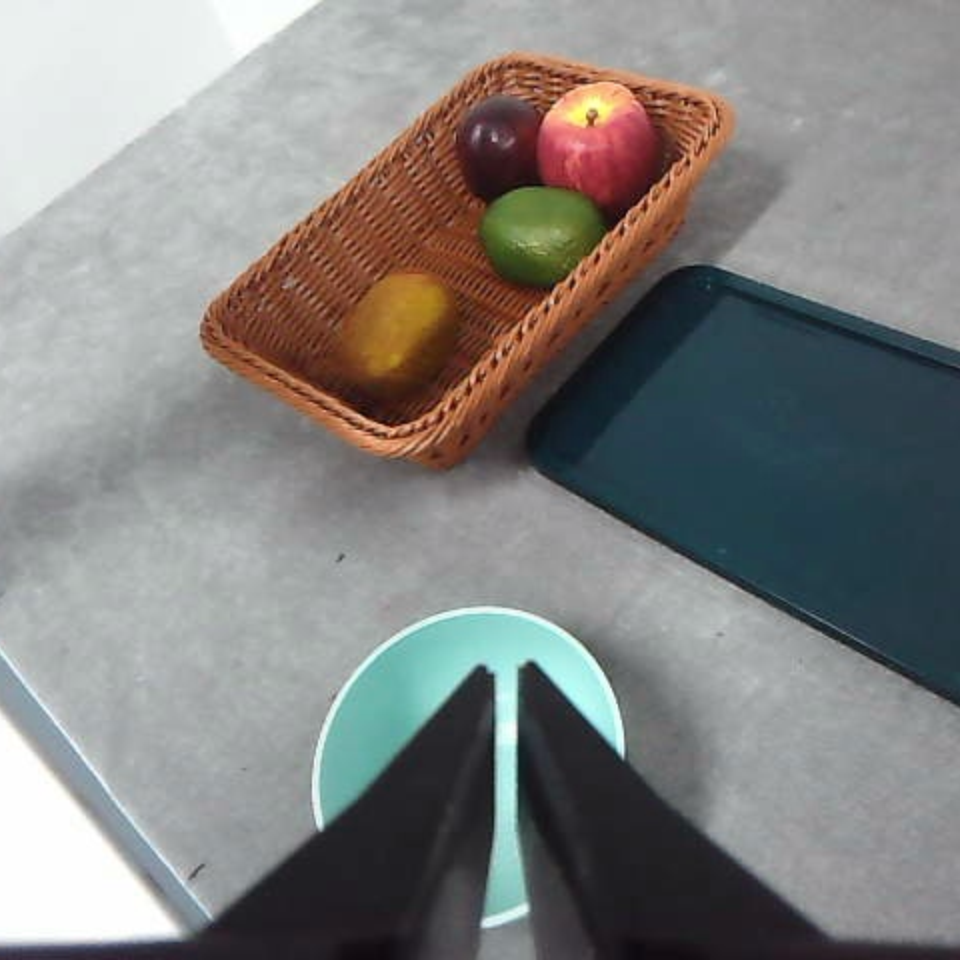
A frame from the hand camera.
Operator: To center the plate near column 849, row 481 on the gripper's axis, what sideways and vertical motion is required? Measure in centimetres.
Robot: 16.1 centimetres to the right, then 8.1 centimetres down
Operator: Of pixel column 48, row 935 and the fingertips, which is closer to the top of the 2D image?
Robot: the fingertips
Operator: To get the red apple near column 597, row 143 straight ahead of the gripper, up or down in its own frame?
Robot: up
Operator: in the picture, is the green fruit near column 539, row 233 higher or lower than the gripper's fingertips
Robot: higher
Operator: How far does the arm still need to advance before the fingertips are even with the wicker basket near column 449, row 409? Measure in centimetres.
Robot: 30.8 centimetres
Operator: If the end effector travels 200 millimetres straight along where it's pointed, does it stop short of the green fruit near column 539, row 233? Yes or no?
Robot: yes
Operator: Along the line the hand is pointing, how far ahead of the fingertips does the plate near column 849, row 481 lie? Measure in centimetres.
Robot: 28.6 centimetres
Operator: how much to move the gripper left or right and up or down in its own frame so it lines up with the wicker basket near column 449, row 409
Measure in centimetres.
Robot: 2.6 centimetres to the left, then 5.3 centimetres down
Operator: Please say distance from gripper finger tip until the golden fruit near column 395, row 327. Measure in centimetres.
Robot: 38.2 centimetres
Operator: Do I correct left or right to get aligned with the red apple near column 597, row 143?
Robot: right
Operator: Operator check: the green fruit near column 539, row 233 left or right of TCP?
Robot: right
